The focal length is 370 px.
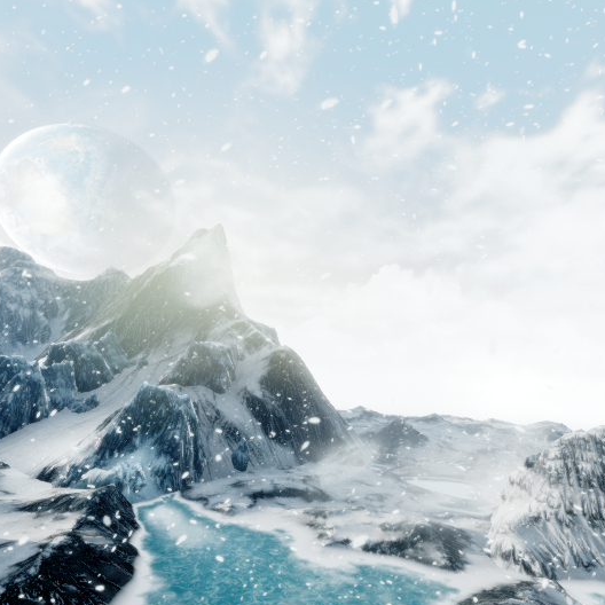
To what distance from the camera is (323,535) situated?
15997mm

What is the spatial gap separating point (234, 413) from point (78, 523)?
17096 millimetres

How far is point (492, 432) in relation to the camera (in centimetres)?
7734

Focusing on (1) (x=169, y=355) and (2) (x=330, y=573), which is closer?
(2) (x=330, y=573)

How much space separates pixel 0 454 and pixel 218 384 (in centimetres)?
1541

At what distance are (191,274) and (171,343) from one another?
14691 millimetres

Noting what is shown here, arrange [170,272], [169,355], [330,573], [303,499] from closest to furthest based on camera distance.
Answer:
[330,573] → [303,499] → [169,355] → [170,272]

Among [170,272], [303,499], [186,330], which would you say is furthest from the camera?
[170,272]

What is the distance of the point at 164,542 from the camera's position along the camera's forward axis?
50.5 feet

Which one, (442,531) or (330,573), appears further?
(442,531)

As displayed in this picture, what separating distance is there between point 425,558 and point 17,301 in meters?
81.6

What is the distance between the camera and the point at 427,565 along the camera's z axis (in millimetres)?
13742

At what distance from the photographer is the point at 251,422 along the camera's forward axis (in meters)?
31.1

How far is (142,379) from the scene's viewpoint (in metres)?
37.8

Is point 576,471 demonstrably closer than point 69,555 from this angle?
No

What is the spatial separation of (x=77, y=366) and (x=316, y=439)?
25.0 meters

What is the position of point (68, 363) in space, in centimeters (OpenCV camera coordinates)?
(-2256, 590, 3569)

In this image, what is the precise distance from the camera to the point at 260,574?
13.1 metres

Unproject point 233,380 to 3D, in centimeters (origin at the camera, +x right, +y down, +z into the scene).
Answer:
(-668, 755, 3556)

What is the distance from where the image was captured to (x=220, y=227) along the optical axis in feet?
216

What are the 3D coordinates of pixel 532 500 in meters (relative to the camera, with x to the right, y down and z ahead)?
(10.44, 8.99, 16.87)

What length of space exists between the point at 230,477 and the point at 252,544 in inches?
401

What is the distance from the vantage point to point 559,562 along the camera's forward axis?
13735mm
